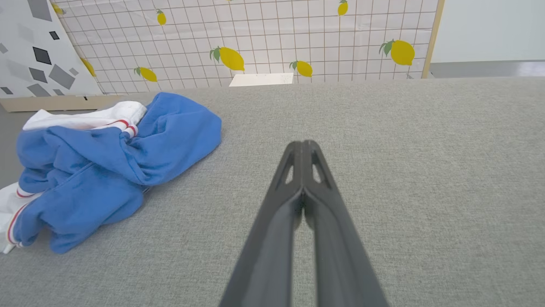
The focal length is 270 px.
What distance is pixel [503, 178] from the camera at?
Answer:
23.3 centimeters
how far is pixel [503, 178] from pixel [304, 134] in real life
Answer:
20.7 centimeters
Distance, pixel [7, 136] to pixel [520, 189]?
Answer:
162.3 centimeters
